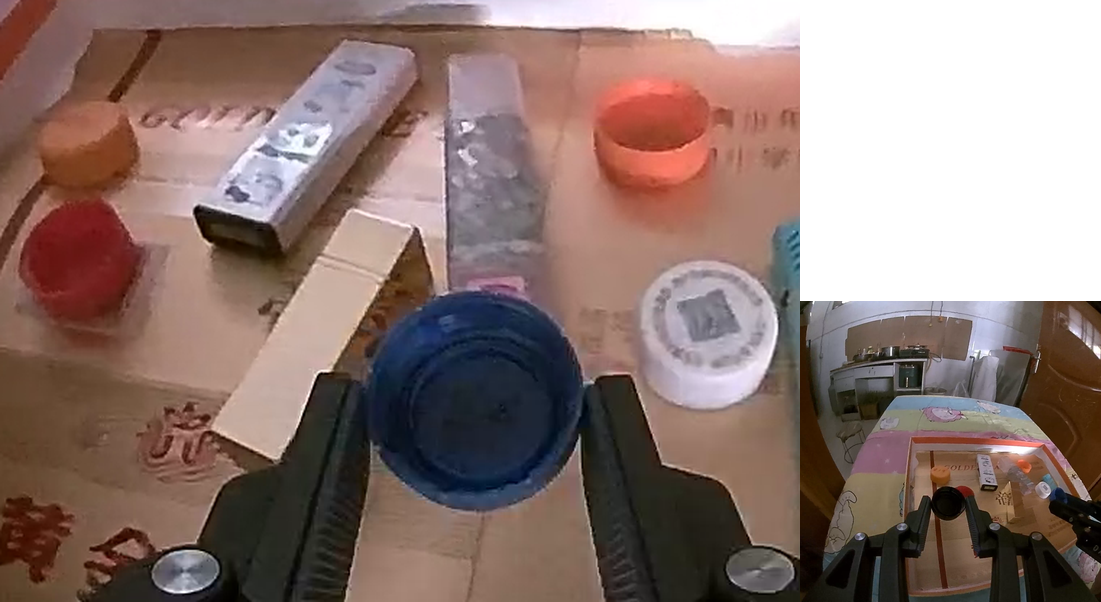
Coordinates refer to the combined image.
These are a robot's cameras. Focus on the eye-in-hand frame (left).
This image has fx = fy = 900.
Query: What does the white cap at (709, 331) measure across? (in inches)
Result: That'd be about 1.1 inches.
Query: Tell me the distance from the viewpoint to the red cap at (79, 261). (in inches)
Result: That's 8.1 inches.
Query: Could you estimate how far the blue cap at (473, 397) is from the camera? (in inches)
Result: Close to 4.6 inches.
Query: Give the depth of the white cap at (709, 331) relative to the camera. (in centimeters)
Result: It's about 17.1 centimeters away.
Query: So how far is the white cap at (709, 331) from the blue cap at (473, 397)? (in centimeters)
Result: I get 7.1 centimeters.
